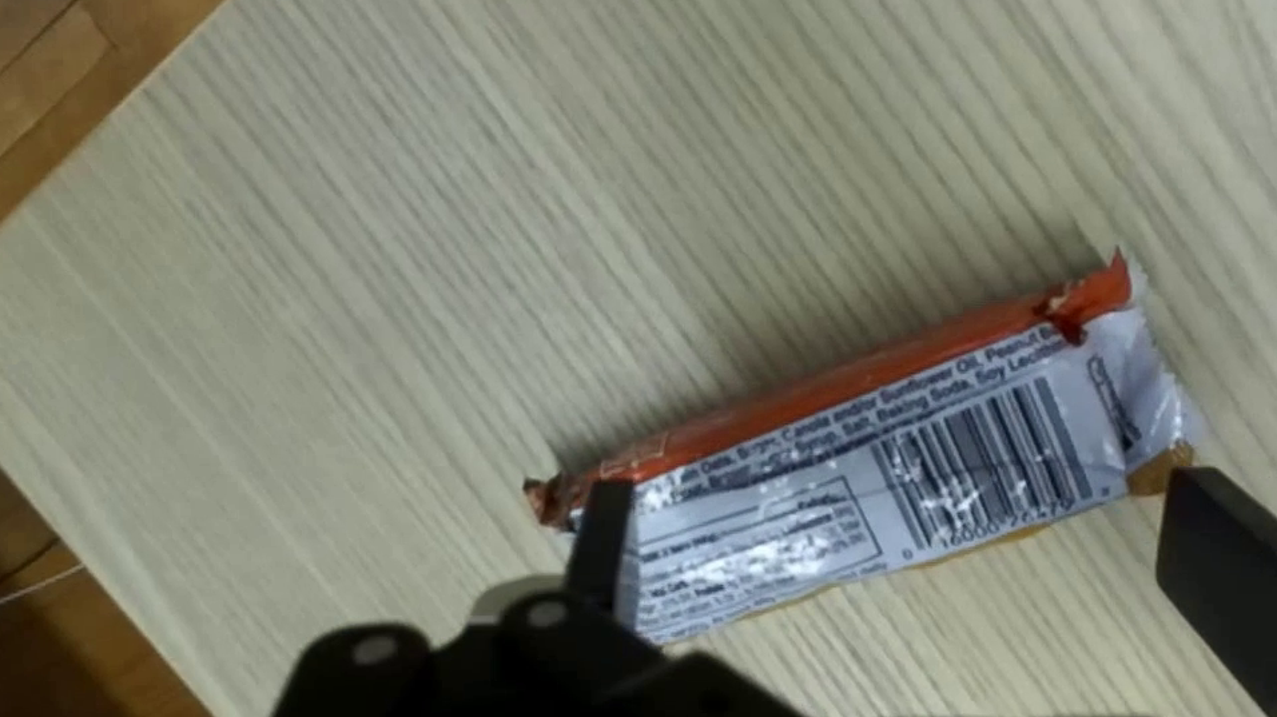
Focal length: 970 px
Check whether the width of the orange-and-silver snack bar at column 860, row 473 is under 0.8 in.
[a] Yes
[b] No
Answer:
b
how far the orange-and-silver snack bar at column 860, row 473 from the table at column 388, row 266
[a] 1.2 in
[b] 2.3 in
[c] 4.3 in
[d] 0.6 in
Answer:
c
